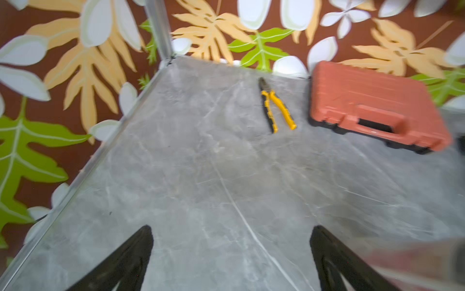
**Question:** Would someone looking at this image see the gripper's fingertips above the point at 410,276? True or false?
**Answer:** True

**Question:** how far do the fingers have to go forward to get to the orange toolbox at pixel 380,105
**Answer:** Approximately 29.6 centimeters

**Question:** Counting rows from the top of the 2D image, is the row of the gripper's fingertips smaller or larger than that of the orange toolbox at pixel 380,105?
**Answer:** Larger

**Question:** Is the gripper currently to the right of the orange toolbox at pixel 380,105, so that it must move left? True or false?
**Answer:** False

